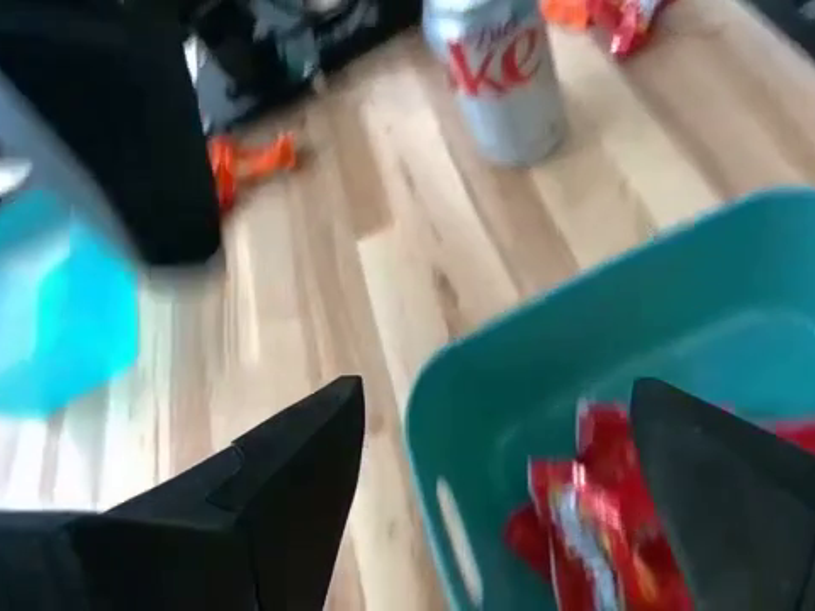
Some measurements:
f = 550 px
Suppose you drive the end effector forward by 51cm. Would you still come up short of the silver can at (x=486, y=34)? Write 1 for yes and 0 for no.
0
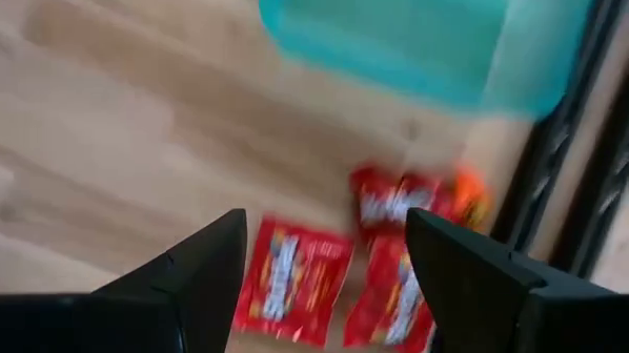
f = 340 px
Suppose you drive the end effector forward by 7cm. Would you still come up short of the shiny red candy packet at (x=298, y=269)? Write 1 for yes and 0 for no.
1
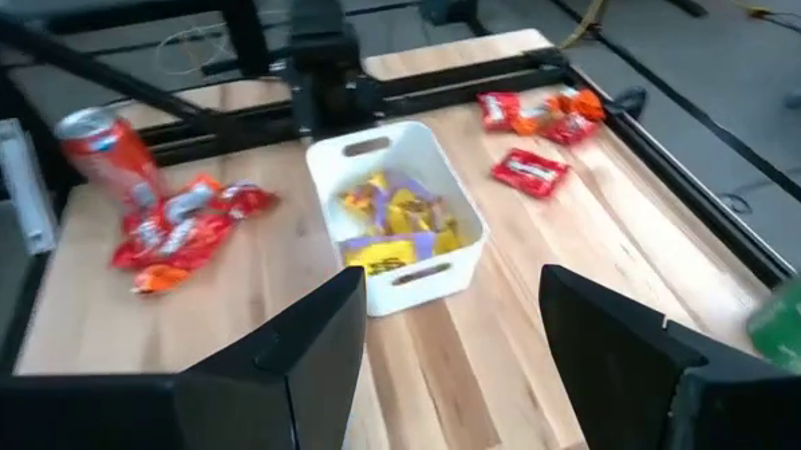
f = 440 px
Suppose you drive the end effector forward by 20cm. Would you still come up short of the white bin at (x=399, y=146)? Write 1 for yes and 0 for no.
1
